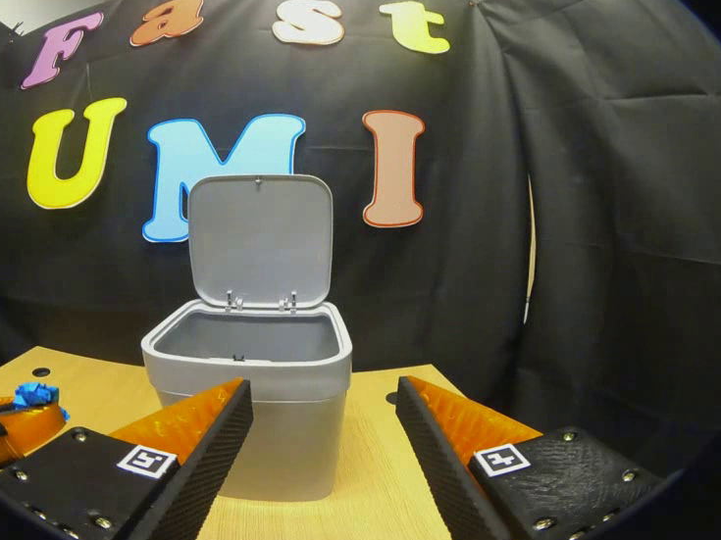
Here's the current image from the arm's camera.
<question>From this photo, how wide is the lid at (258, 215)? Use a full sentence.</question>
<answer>To fit around the lid at (258, 215), the fingers should spread 0.186 meters.</answer>
